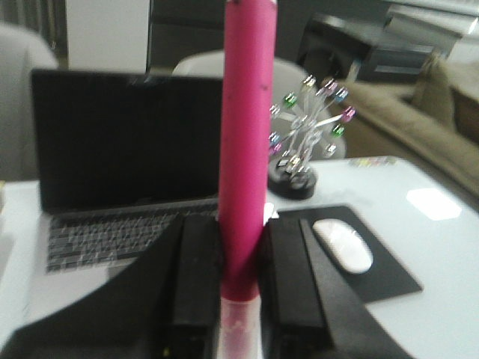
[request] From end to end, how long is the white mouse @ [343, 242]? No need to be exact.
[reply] 11 centimeters
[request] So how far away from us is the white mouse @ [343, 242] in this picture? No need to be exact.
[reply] 59 centimeters
